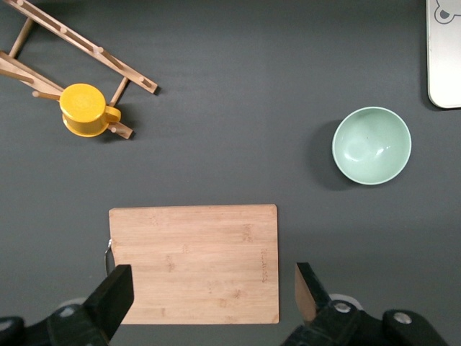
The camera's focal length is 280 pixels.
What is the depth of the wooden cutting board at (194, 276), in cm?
57.2
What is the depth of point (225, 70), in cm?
53.2
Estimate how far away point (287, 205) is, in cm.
54.6
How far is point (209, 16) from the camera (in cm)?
52.6
